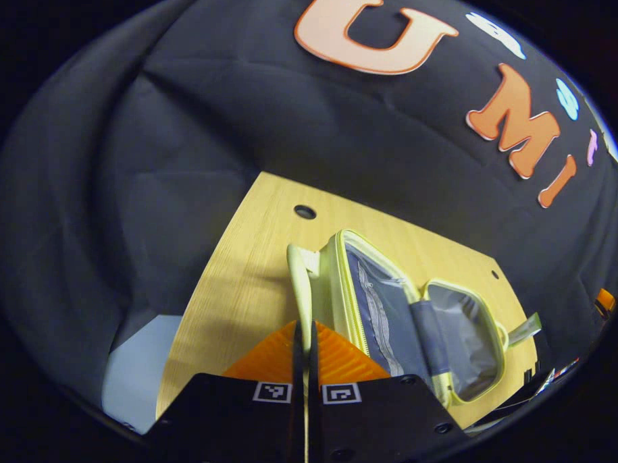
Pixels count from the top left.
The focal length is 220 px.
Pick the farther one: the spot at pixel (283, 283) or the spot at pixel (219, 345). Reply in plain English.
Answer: My answer is the spot at pixel (283, 283).
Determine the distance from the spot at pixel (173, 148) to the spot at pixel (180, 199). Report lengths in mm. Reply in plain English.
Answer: That's roughly 151 millimetres.
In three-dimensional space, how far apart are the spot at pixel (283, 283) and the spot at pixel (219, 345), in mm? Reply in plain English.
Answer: ~159 millimetres
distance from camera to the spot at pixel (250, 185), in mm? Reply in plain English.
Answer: Somewhere near 589 millimetres.
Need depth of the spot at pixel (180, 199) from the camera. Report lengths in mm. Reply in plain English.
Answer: Estimated at 484 millimetres.
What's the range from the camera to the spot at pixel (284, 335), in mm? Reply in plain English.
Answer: Close to 118 millimetres.
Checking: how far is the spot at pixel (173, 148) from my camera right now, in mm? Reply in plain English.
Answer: Close to 414 millimetres.
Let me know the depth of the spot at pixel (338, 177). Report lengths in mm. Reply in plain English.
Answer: Somewhere near 586 millimetres.
